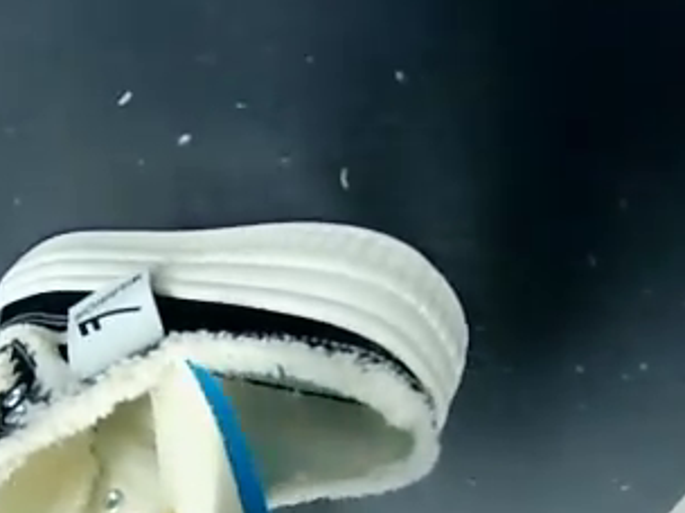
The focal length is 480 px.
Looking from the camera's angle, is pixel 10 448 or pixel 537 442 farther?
pixel 537 442

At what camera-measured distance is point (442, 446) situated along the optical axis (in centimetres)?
19.3

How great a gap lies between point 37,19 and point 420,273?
0.148 m

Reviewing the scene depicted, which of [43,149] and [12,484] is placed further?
[43,149]

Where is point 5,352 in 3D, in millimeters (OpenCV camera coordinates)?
(-147, 35, 168)

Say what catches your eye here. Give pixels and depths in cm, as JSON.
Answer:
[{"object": "shoe", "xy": [251, 304], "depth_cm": 12.8}]

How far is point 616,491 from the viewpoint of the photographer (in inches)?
6.49

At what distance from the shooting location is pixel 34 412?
0.114 meters

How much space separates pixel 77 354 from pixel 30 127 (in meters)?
0.100

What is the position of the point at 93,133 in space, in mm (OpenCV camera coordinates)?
(-84, -49, 151)

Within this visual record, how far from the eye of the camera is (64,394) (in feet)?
0.386

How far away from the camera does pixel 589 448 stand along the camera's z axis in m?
0.158

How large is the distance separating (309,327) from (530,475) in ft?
0.439

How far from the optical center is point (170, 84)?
13.0 cm

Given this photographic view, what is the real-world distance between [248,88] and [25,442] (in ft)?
0.394

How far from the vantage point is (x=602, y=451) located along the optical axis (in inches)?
6.12

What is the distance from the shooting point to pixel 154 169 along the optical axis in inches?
6.05

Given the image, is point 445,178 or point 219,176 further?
point 219,176
